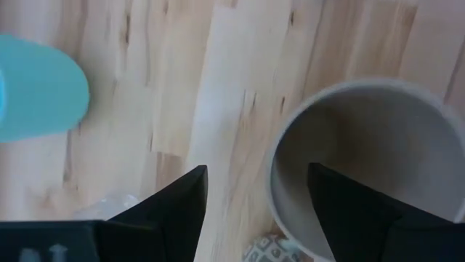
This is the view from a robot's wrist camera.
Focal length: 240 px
What distance lies between the beige-tan mug at <363, 146> and the tips of the gripper? Report lengths in inches. Use a full sentence. From the fingertips, the distance to the beige-tan mug at <363, 146> comes to 5 inches.
